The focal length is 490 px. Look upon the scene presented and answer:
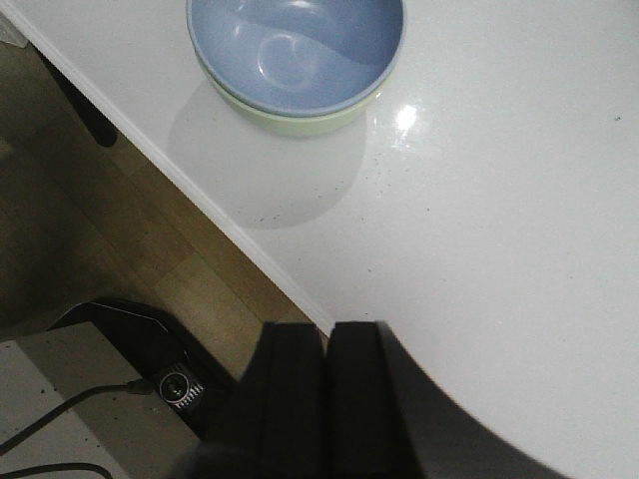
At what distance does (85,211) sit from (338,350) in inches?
46.93

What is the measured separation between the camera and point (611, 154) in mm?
366

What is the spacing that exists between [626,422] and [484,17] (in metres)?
0.31

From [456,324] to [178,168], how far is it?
21.8 centimetres

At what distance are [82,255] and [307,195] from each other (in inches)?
37.21

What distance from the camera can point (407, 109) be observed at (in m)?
0.37

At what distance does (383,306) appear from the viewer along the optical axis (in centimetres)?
32.2

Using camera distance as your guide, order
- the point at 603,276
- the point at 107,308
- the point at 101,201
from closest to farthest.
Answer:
the point at 603,276, the point at 107,308, the point at 101,201

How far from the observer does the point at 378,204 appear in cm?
34.5

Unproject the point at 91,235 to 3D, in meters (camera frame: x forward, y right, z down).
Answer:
(1.142, -0.519, 0.016)

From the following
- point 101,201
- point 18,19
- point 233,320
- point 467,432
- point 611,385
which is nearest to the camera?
point 467,432

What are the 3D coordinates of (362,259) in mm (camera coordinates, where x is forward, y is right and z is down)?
(332, 32, 22)

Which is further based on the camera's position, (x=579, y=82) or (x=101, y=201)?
(x=101, y=201)

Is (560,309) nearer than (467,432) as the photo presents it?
No

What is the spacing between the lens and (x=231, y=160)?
35.1 cm

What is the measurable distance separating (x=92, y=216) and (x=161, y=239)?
173 millimetres

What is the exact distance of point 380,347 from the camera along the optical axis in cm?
10.3

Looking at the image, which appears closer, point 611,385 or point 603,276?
point 611,385

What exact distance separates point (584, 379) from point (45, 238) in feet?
3.76

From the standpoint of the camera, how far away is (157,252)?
113.1 centimetres

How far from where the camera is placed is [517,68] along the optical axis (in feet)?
1.27

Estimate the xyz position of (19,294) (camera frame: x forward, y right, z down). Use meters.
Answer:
(1.093, -0.654, 0.148)

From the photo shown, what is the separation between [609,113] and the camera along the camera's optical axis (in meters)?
0.38
